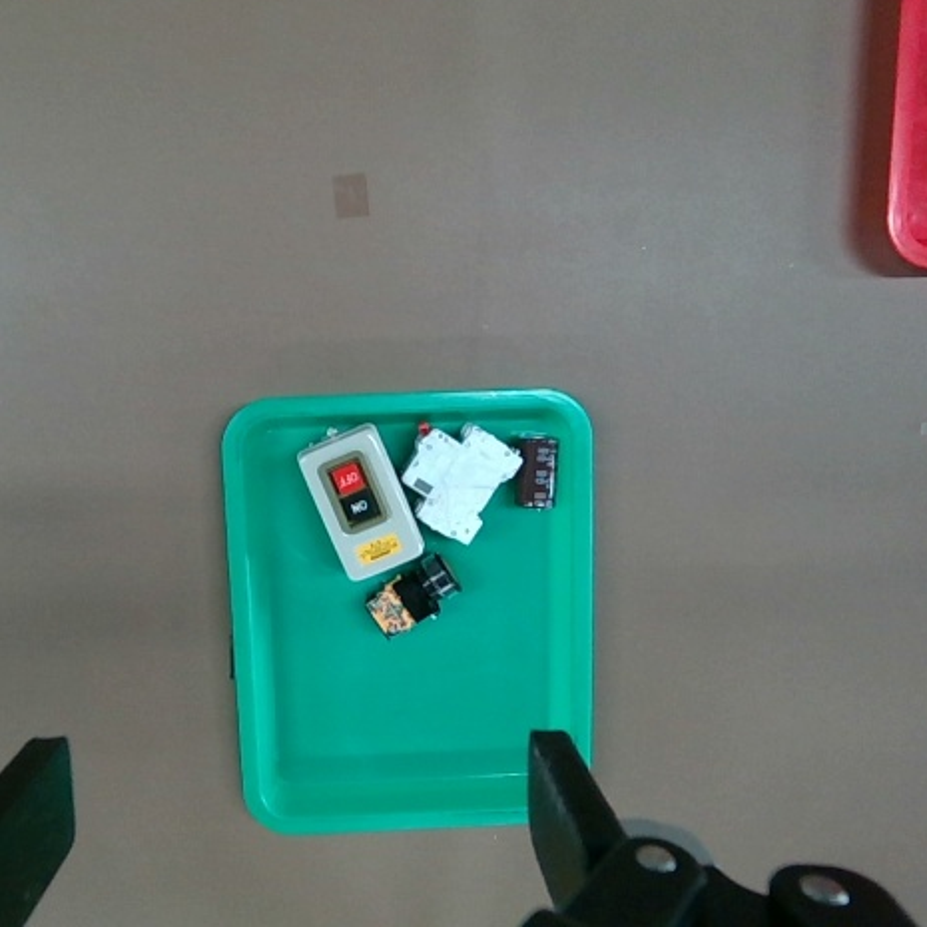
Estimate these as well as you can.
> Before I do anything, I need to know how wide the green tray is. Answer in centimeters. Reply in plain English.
For the green tray, the width is 26.5 cm.
